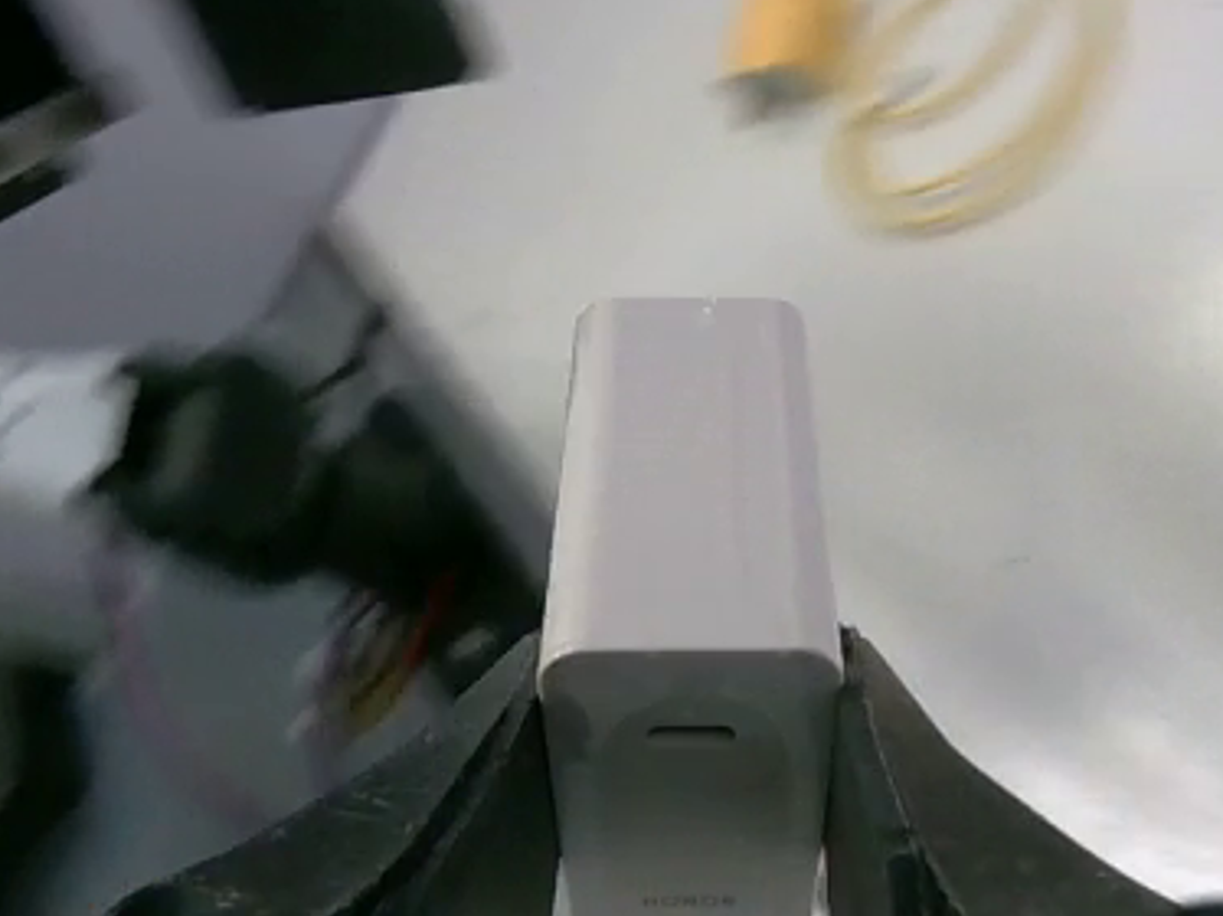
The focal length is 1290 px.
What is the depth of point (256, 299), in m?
0.808
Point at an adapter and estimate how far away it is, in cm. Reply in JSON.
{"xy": [691, 623], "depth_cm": 11.9}
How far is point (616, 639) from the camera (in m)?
0.117
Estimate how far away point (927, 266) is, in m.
0.446
